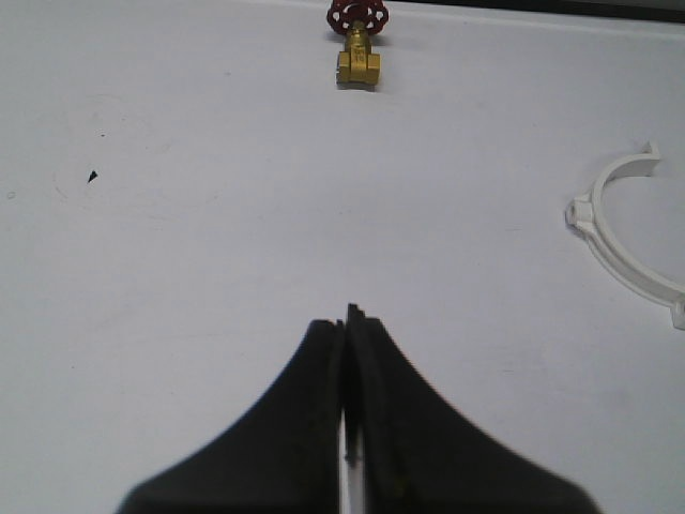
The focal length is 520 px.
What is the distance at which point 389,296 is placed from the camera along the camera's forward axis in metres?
0.34

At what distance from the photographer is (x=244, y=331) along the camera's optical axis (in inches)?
12.61

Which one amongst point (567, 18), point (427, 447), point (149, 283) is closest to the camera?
point (427, 447)

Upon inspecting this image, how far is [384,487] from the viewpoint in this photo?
0.210 ft

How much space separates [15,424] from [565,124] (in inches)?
17.28

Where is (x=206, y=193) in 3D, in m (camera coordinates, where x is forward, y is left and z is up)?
(0.372, 0.097, 0.028)

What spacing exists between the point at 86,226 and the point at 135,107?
0.11 meters

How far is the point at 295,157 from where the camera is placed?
1.304 feet

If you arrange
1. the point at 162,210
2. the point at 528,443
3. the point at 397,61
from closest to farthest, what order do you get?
the point at 528,443 → the point at 162,210 → the point at 397,61

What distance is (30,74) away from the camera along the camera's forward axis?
0.41 m

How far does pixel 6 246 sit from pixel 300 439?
335 mm

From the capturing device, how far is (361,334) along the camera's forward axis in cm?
11.2

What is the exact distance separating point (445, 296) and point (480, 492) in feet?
0.96

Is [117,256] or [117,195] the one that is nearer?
[117,256]

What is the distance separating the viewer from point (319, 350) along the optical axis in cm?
10.6

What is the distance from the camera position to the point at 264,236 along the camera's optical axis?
35.8 cm

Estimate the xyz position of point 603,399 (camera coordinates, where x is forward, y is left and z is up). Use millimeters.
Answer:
(319, -156, -100)

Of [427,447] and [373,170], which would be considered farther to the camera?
[373,170]

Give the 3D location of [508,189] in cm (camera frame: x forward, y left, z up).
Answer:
(40.1, -12.6, 3.4)

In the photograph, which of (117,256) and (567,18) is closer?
(117,256)

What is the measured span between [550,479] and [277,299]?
0.28m

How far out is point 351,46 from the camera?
1.427ft

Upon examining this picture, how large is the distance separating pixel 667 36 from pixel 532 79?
0.17 metres
